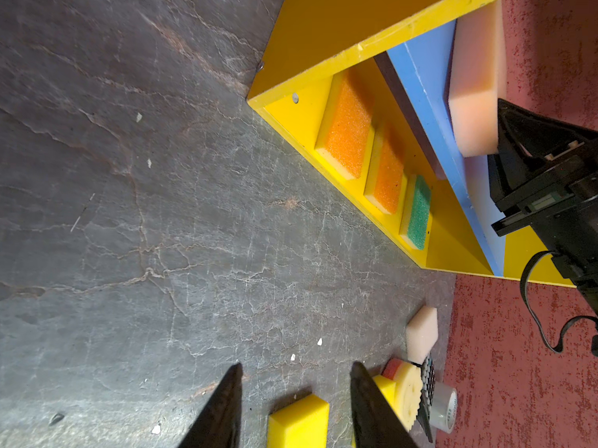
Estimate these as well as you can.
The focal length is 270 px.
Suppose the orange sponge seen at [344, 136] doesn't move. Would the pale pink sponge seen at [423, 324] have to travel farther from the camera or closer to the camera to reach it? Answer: closer
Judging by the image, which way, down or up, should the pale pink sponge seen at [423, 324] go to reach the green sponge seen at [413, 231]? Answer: up
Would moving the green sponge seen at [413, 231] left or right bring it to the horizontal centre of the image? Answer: left
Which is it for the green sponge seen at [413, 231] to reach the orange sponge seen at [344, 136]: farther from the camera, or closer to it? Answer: closer
